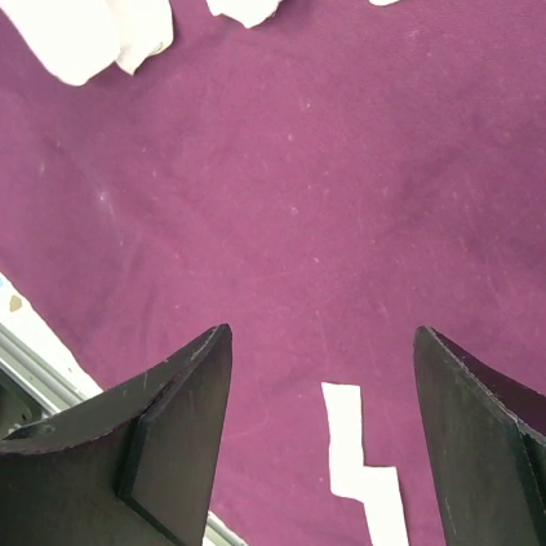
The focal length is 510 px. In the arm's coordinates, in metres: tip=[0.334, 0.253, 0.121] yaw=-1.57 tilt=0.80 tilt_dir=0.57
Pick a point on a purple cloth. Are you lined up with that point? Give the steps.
Purple cloth: at (487, 159)
Where the gripper would land if lowered vertically: (432, 272)
Gap right in the picture ≈ 0.022 m
Gap up in the picture ≈ 0.051 m
Picture right, in the arm's axes = (cos(yaw), sin(yaw)) = (cos(-1.57), sin(-1.57)) = (0.001, -1.000)
Picture up, in the arm's axes = (-sin(yaw), cos(yaw)) = (1.000, 0.001)
Move = gap right × picture right + gap up × picture up = 0.022 × (0.001, -1.000) + 0.051 × (1.000, 0.001) = (0.051, -0.022) m
Goal = tip + move = (0.334, 0.253) + (0.051, -0.022) = (0.385, 0.231) m
Length of the move = √(0.051² + (-0.022)²) = 0.056 m
Lined up (within 0.02 m)? 0.056 ≥ 0.02, so no
